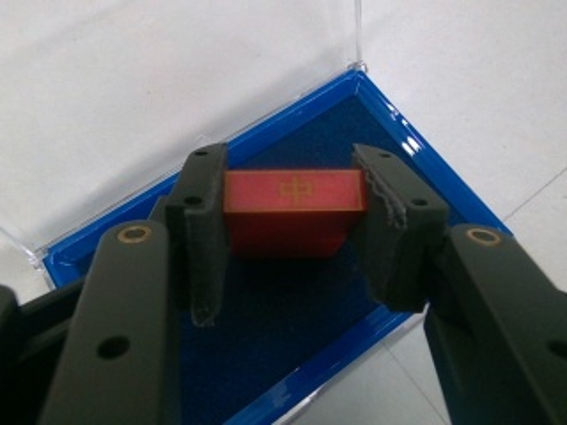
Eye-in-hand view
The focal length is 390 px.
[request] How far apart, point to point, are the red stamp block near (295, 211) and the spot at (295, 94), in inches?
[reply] I get 3.3 in.
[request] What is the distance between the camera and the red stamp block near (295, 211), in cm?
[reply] About 9.7 cm from the camera.
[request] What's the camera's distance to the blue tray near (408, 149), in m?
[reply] 0.140 m or so.
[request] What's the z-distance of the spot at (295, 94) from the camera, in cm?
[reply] Estimated at 16.4 cm.
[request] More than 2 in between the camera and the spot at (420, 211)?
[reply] yes
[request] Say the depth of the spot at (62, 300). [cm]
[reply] Approximately 7.1 cm.
